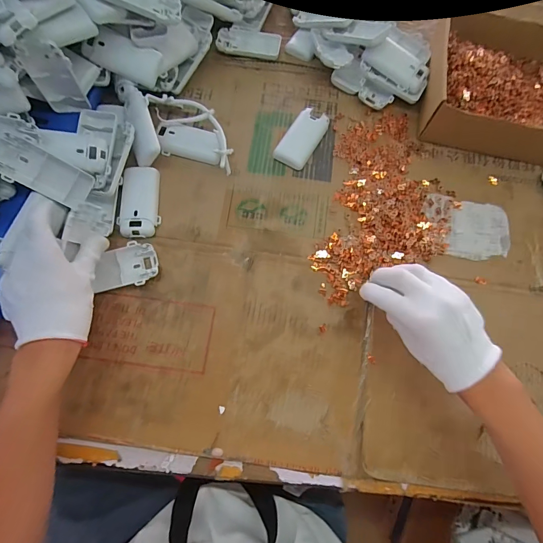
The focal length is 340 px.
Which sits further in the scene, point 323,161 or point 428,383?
point 323,161

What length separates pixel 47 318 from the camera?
0.33 meters

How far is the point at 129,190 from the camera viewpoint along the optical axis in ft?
1.40

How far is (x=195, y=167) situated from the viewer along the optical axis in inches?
17.80

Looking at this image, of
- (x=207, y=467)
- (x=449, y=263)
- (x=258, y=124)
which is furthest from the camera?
(x=258, y=124)

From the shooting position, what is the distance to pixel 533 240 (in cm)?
44.3

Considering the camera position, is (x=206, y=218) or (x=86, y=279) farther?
(x=206, y=218)

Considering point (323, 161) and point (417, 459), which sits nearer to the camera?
point (417, 459)

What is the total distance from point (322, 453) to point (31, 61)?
0.52 meters

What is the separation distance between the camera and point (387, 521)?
0.67m

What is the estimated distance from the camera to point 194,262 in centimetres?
42.1

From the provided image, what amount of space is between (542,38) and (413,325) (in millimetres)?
493

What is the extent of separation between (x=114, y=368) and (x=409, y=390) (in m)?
0.34

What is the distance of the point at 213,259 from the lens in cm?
42.4

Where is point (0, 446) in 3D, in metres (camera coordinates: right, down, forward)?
(-0.227, 0.146, 0.287)

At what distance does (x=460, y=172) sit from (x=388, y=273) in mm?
234

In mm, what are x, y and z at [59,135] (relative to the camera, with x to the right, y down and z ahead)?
(-243, -156, 392)

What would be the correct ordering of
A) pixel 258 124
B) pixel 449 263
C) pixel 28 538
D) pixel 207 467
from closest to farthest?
pixel 28 538, pixel 207 467, pixel 449 263, pixel 258 124

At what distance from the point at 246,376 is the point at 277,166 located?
0.895 feet

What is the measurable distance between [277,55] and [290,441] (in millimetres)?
526

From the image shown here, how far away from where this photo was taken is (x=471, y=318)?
1.037 ft

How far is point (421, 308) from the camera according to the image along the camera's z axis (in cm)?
31.4

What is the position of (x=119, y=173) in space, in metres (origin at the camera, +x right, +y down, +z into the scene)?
(-0.185, -0.120, 0.419)
